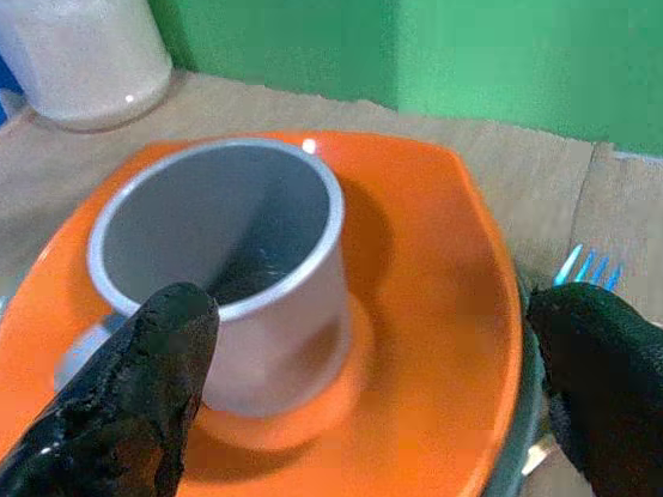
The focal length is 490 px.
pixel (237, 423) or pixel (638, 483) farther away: Pixel (237, 423)
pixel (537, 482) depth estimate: 178 millimeters
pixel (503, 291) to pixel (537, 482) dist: 73 millimeters
